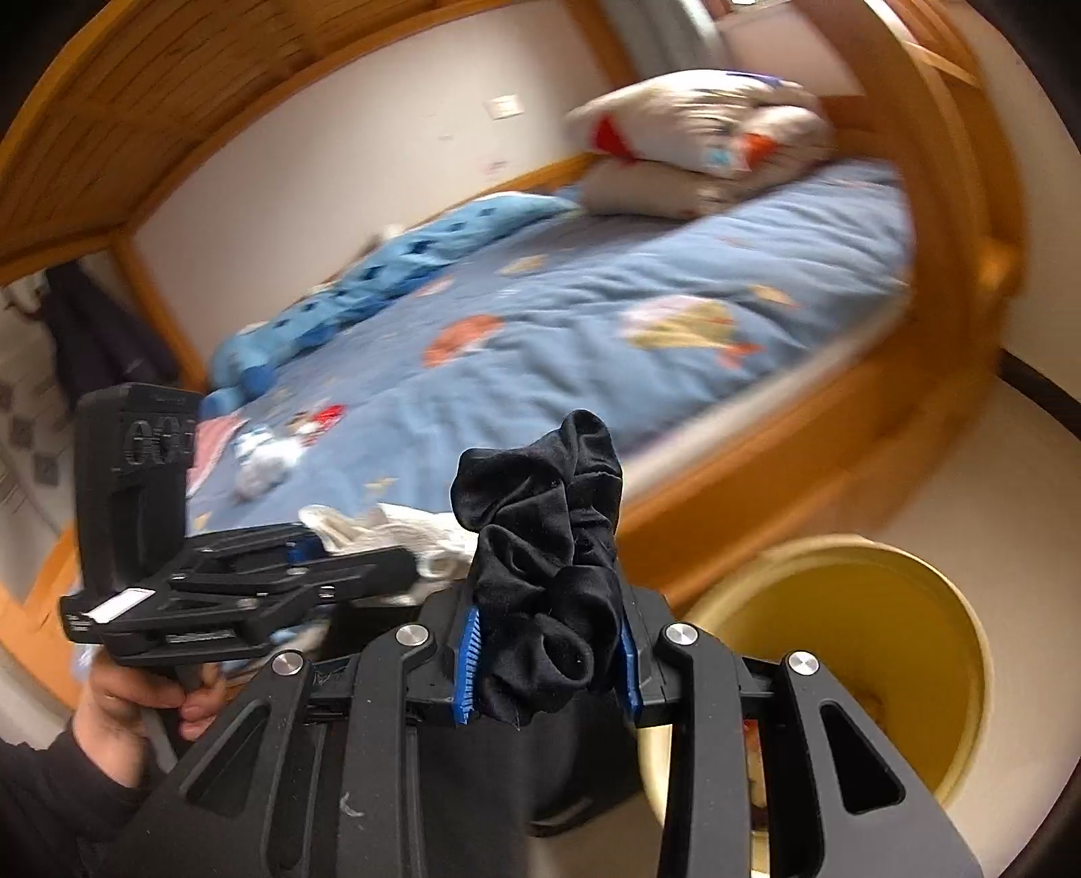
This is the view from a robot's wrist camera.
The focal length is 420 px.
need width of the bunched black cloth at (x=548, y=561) Somewhere near 36 millimeters.
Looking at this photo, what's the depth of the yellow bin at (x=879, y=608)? Approximately 265 millimeters.
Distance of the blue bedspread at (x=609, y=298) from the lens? Close to 482 millimeters.
